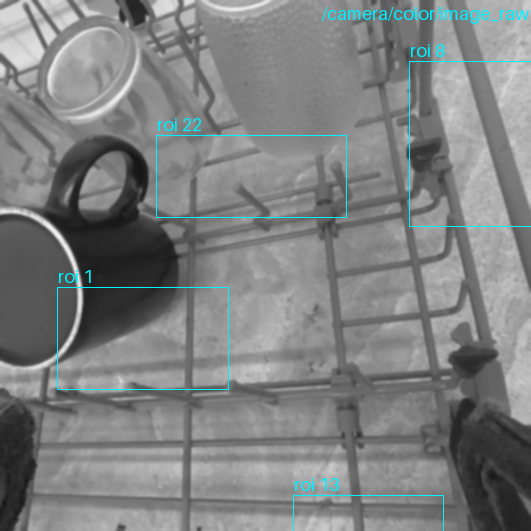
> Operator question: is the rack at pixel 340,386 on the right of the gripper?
Yes.
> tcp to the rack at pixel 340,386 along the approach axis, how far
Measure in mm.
~95 mm.
